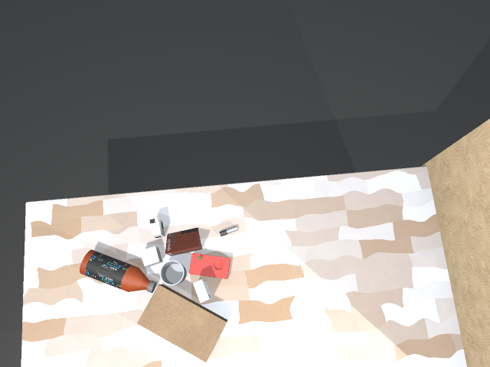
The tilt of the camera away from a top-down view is 14°.
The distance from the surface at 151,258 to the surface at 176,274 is 8.4 cm.
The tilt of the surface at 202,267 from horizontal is 0°.
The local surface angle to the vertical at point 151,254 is 90°.
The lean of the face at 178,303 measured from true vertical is 90°.
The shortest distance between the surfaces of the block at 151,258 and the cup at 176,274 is 1.6 cm.
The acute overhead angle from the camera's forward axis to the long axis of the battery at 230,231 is 70°.
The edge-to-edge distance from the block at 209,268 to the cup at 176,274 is 0.8 cm.
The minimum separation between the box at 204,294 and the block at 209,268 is 0.9 cm.
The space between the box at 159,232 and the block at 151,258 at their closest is 2.5 cm.
